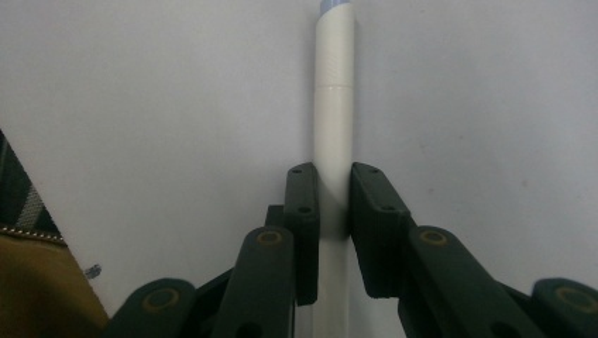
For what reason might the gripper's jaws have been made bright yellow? The gripper's jaws are not bright yellow; they are black or very dark grey.
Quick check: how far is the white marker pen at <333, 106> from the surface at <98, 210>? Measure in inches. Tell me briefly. From the white marker pen at <333, 106> to the surface at <98, 210> it is 3.4 inches.
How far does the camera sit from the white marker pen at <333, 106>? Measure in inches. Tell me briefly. The camera sees the white marker pen at <333, 106> at a depth of 3.3 inches.
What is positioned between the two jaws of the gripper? A slender white pen-like object
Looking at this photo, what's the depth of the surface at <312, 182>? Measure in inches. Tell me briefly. Looking through the camera, the surface at <312, 182> is about 3.2 inches away.
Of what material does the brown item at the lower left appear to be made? The brown item appears to be made of fabric.
